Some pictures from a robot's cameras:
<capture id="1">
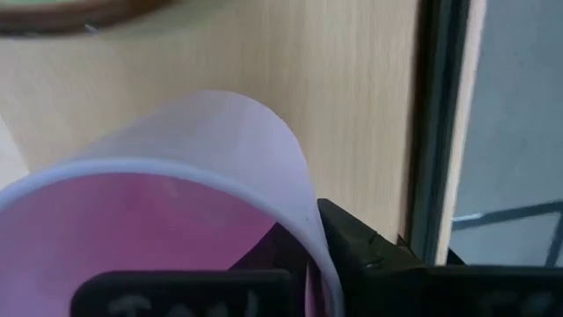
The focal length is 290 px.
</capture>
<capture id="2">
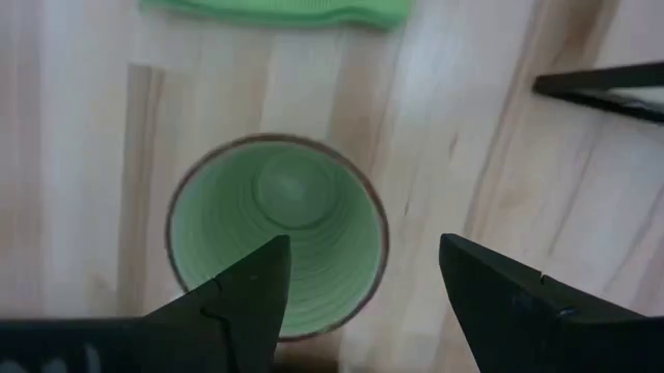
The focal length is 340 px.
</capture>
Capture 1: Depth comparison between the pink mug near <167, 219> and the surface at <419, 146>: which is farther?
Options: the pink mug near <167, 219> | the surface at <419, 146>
the surface at <419, 146>
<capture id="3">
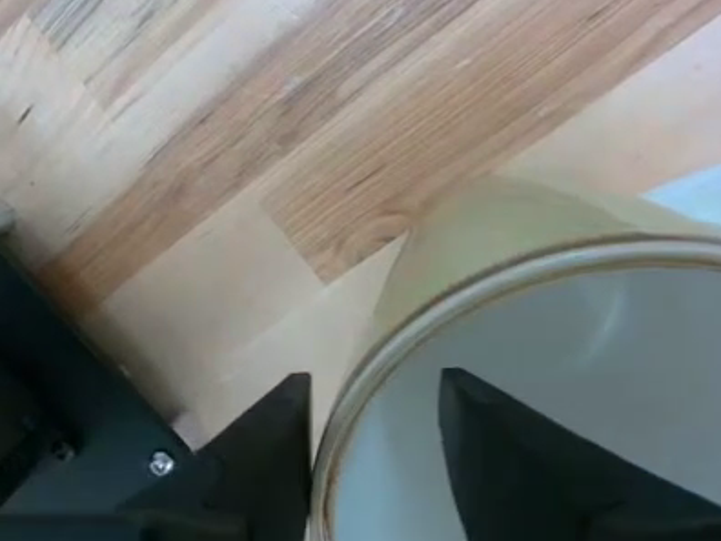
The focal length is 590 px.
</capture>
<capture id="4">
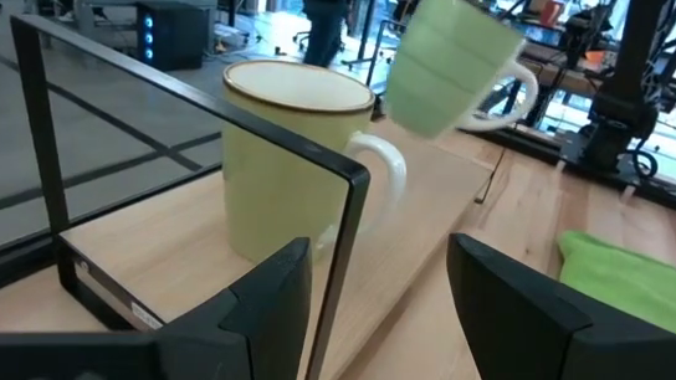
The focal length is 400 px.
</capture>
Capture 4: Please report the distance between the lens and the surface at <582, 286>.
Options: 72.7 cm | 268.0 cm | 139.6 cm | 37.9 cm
37.9 cm
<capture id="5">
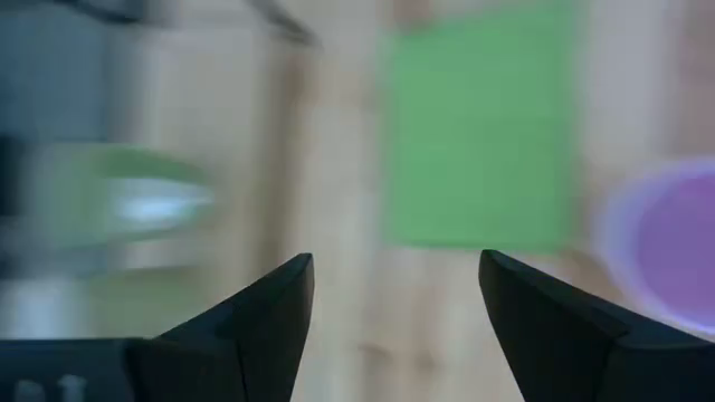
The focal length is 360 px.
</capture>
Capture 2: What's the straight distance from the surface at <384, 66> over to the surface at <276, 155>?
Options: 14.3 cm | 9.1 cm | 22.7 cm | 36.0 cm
9.1 cm
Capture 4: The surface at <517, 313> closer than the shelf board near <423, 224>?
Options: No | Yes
Yes
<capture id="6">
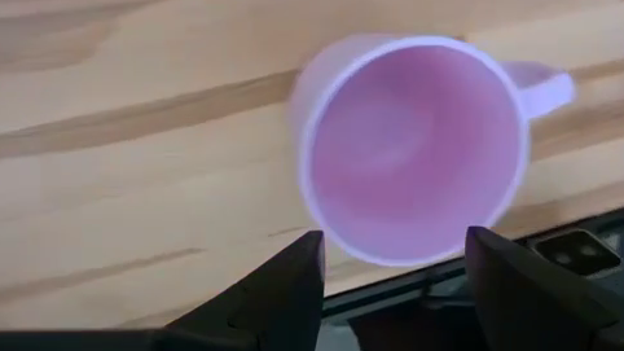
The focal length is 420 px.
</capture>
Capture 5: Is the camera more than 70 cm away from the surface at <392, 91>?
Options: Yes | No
No
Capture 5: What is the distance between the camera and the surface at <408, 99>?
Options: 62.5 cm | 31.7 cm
31.7 cm
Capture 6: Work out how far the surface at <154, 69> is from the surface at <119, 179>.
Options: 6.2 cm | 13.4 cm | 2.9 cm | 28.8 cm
6.2 cm
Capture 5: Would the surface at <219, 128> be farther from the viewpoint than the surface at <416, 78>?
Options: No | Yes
Yes
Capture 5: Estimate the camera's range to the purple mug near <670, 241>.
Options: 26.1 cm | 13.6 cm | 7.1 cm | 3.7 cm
26.1 cm
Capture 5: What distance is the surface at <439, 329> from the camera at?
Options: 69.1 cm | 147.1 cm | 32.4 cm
32.4 cm
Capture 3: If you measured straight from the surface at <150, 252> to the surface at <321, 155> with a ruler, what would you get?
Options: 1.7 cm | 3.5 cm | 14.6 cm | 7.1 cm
7.1 cm
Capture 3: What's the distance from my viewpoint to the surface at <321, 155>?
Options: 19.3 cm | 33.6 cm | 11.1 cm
19.3 cm
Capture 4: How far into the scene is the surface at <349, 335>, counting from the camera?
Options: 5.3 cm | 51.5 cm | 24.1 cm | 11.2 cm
24.1 cm
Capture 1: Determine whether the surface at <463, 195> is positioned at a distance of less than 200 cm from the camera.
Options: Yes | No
Yes
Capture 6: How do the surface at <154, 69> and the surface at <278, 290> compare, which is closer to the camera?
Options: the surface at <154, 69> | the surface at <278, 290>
the surface at <278, 290>
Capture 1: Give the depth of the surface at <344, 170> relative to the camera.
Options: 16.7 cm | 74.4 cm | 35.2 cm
16.7 cm
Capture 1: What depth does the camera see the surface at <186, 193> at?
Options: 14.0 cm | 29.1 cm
14.0 cm
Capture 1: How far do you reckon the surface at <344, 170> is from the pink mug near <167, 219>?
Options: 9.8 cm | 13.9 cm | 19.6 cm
9.8 cm
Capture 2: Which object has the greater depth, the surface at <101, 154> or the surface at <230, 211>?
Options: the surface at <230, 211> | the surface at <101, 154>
the surface at <101, 154>
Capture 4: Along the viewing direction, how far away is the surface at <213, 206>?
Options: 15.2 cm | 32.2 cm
32.2 cm
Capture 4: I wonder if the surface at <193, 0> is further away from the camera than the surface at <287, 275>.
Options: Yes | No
Yes
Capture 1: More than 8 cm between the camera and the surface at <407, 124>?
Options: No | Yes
Yes
